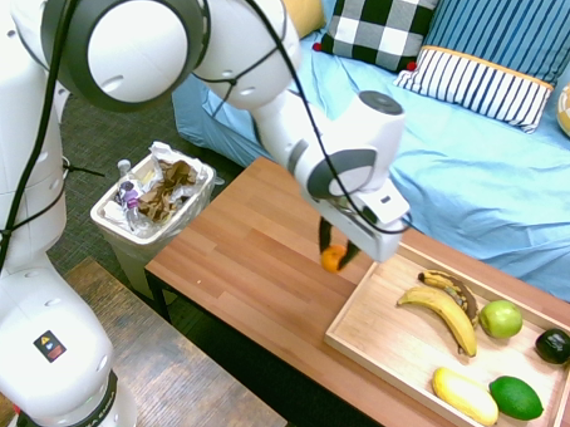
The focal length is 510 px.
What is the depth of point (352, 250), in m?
0.88
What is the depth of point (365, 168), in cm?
69.8
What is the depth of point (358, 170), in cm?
69.2
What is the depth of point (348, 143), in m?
0.69
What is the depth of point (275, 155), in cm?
75.0
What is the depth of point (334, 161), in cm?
67.5
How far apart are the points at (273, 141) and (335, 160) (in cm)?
11.0
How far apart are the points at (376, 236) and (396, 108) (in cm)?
21.3
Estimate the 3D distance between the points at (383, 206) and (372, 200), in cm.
2.0
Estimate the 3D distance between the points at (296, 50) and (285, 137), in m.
0.23
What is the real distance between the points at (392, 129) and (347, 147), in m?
0.07
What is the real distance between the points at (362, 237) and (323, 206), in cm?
9.2
